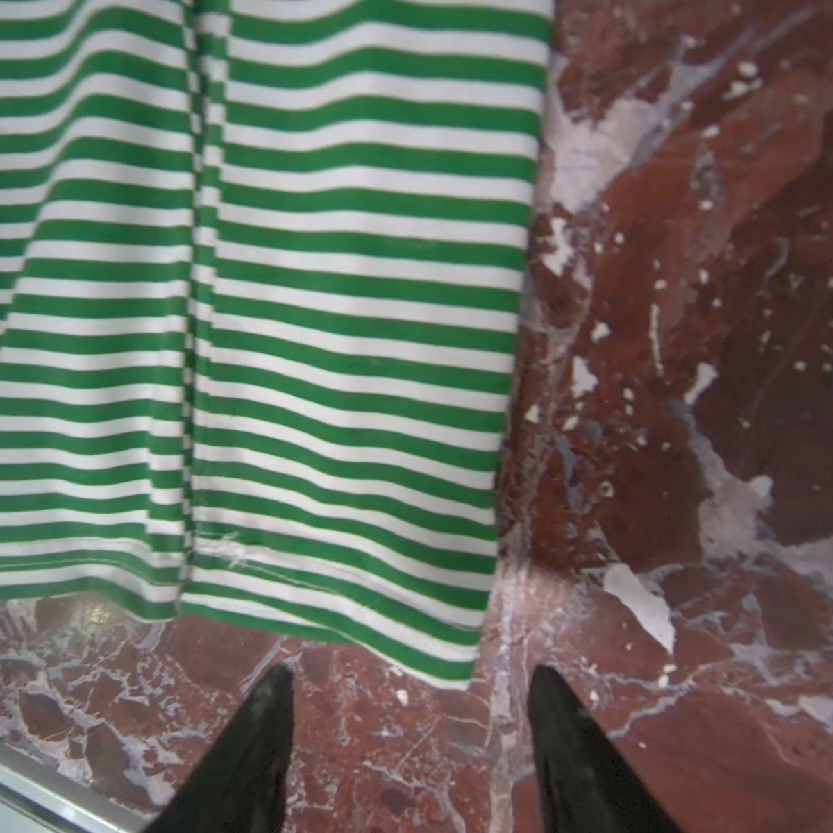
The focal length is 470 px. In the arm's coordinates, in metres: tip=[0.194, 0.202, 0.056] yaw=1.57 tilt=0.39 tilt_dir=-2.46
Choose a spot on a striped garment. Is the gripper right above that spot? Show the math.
Striped garment: pixel (234, 186)
Going straight down, the gripper lands at: (433, 589)
Gap right in the image: about -0.058 m
Gap up in the image: about 0.104 m
Image right, in the arm's axes = (cos(yaw), sin(yaw)) = (cos(1.57), sin(1.57)) = (0.001, 1.000)
Image up, in the arm's axes = (-sin(yaw), cos(yaw)) = (-1.000, 0.001)
Move = gap right * image right + gap up * image up = -0.058 * (0.001, 1.000) + 0.104 * (-1.000, 0.001) = (-0.104, -0.058) m
New position = tip + move = (0.194, 0.202) + (-0.104, -0.058) = (0.090, 0.144) m
Length of the move = sqrt((-0.104)^2 + (-0.058)^2) = 0.119 m
Lined up (within 0.02 m)? 0.119 >= 0.02, so no
